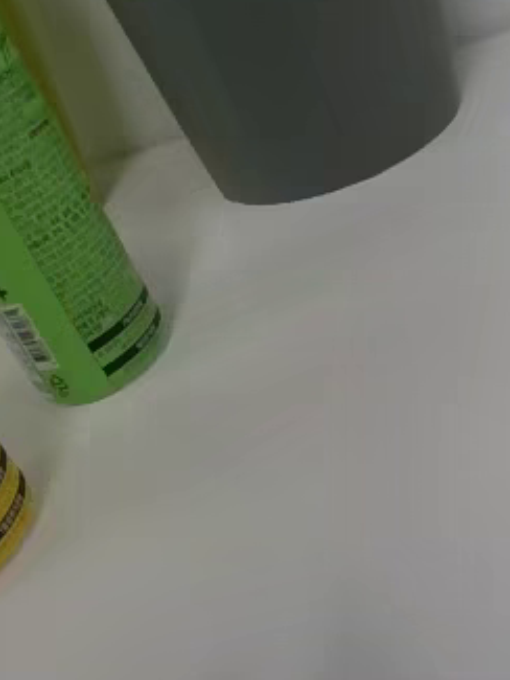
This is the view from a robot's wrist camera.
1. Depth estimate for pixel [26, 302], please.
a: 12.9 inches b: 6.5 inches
a: 12.9 inches
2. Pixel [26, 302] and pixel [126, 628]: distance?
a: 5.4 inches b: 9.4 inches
a: 5.4 inches
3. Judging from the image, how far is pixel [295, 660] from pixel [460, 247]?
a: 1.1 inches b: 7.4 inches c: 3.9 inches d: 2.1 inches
b: 7.4 inches
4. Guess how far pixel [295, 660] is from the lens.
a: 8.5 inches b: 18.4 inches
a: 8.5 inches
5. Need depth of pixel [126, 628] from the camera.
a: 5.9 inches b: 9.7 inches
b: 9.7 inches
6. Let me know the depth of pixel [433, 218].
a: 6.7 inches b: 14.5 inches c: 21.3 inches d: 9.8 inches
b: 14.5 inches
